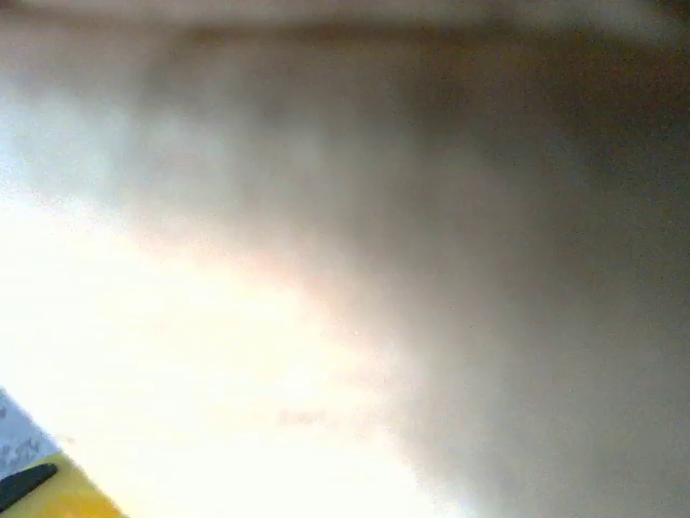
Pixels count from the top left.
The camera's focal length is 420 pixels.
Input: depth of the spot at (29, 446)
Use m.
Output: 0.532 m
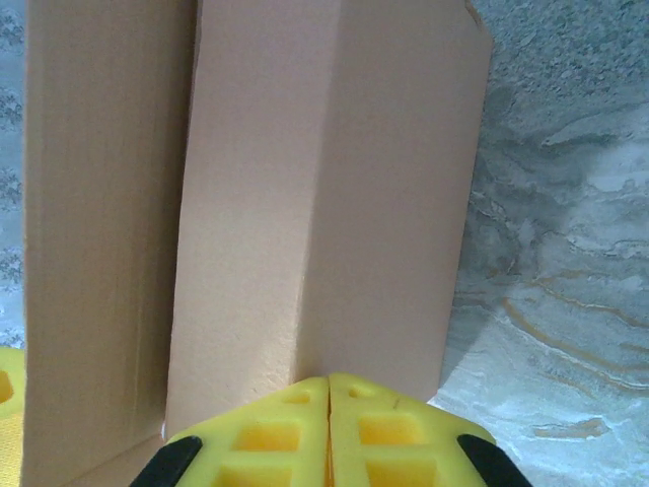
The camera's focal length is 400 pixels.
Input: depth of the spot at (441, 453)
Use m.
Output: 0.059 m
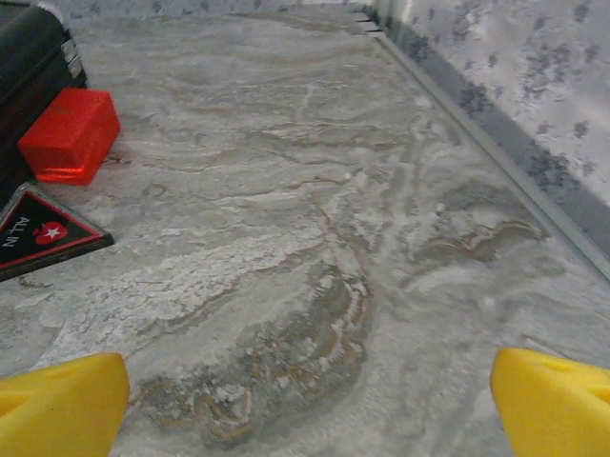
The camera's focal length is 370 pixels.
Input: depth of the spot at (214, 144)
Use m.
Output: 0.262 m
